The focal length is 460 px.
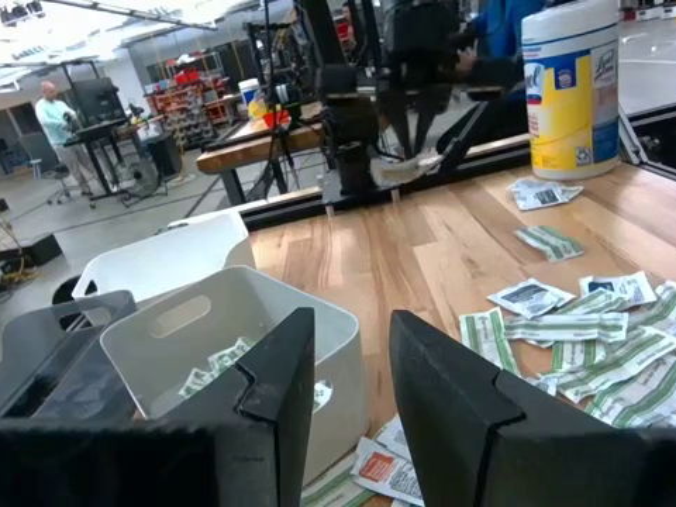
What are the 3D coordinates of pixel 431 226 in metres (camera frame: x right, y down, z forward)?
(0.116, -0.034, 0.572)

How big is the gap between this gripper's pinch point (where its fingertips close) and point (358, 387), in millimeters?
175

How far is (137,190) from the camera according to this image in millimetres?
4211

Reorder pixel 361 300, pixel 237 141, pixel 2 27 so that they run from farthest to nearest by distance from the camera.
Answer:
pixel 2 27 → pixel 237 141 → pixel 361 300

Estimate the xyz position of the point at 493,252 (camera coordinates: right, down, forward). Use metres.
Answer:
(0.158, -0.001, 0.473)

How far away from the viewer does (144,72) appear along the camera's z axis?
435.4 cm

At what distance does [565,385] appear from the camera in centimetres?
29.1

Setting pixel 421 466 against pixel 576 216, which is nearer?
pixel 421 466

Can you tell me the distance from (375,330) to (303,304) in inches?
3.23

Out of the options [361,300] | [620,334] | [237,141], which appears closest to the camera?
[620,334]

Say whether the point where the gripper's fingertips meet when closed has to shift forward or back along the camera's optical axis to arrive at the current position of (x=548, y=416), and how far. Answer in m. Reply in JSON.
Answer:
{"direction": "back", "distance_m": 0.048}

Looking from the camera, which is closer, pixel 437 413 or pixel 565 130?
pixel 437 413

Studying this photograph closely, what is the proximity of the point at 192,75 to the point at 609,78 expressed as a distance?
4.453 meters

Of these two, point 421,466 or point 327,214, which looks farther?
point 327,214

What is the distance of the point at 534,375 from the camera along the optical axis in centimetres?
30.5

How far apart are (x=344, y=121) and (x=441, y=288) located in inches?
13.47

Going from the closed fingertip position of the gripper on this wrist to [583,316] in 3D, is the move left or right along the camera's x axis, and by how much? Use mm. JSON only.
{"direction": "right", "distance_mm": 176}

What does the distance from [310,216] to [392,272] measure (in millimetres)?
271

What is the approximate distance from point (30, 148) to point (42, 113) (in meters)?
0.404

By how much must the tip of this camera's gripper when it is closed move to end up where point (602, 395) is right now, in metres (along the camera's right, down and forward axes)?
(0.152, 0.064, 0.167)

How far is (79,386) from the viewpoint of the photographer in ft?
1.233

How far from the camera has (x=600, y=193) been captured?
53.6 cm

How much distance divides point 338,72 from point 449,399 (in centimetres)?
44.8

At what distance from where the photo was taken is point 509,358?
0.324 metres

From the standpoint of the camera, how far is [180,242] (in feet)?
1.764

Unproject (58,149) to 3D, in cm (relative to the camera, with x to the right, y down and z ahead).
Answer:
(-261.1, -96.7, 413.2)

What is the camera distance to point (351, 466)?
27.1 centimetres
